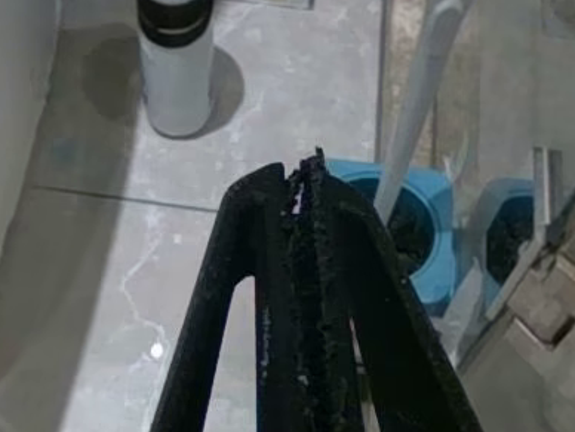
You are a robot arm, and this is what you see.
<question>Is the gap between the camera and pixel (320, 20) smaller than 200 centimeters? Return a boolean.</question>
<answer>true</answer>
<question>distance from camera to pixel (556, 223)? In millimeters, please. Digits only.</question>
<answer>428</answer>
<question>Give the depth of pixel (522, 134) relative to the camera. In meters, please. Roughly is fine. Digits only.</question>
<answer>0.50</answer>
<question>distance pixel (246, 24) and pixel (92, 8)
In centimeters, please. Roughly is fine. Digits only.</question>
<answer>14</answer>
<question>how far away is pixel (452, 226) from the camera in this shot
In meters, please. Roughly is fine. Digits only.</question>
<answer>0.61</answer>
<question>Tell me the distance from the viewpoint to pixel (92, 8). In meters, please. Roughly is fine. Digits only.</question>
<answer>0.87</answer>
